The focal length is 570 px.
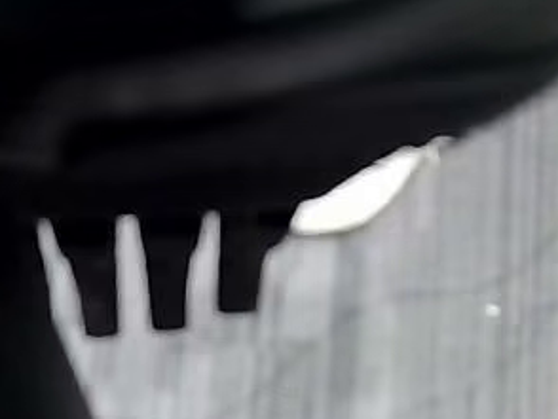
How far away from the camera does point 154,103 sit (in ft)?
0.21

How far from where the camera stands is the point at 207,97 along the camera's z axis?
0.210ft

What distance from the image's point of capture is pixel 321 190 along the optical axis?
0.261 feet

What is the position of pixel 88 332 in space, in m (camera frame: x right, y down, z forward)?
(-0.046, 0.029, 0.131)

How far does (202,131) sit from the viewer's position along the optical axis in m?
0.07

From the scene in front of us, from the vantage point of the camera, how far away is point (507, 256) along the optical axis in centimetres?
71.6

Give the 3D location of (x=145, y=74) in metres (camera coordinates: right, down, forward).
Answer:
(-0.014, -0.014, 0.061)

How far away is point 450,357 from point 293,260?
20.3 centimetres

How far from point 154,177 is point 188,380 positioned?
0.57m

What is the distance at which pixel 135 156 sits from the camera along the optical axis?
0.07 metres

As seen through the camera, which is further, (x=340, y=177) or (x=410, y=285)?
(x=410, y=285)

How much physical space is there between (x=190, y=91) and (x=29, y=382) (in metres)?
0.06

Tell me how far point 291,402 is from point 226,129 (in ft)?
1.95

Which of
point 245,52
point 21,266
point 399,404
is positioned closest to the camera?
point 245,52

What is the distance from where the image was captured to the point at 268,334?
25.15 inches

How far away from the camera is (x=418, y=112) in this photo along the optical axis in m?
0.07

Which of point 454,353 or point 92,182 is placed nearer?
point 92,182

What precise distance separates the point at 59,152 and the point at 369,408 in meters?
0.62

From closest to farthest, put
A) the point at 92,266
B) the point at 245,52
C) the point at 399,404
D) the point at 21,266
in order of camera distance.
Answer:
the point at 245,52 → the point at 21,266 → the point at 92,266 → the point at 399,404

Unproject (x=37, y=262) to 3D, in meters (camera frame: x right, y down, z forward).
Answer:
(-0.038, 0.008, 0.087)

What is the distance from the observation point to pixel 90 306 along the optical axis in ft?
0.41

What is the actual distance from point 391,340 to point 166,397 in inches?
10.22
